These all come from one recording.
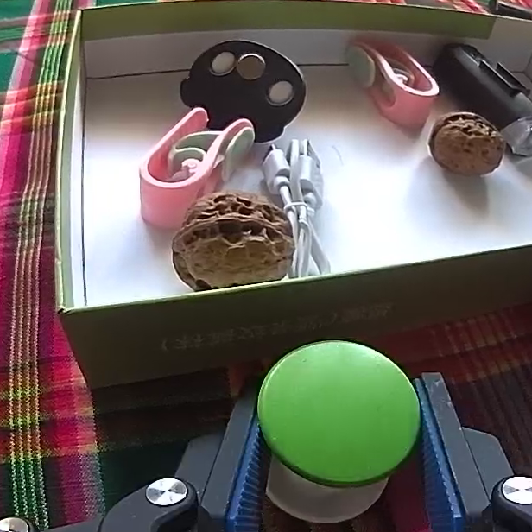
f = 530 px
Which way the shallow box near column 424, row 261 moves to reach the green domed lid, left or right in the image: left.
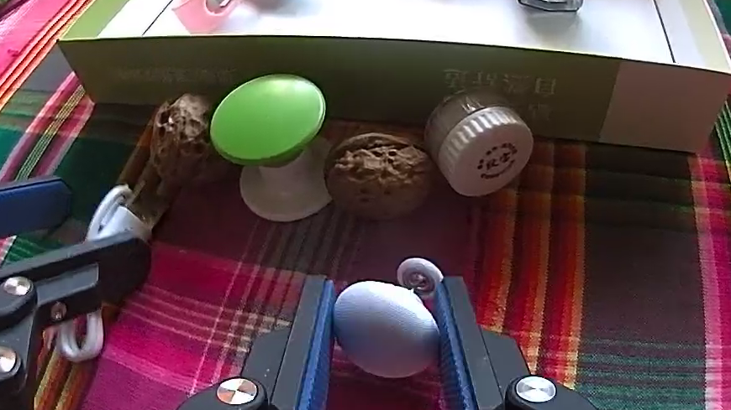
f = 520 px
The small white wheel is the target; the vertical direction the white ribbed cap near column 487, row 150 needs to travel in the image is down.
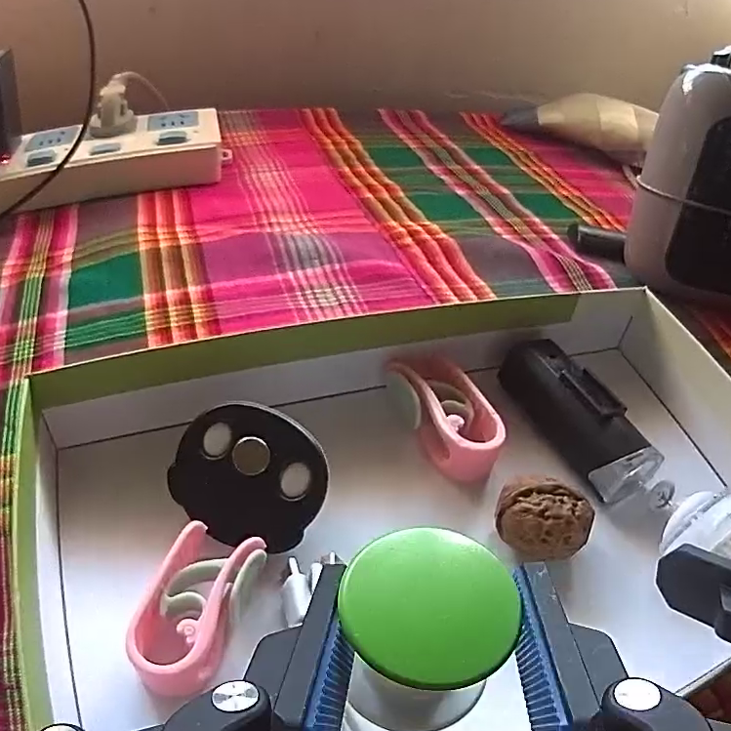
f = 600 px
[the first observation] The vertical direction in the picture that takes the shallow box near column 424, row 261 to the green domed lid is down.
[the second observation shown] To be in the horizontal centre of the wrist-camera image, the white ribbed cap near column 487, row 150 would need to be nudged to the left.
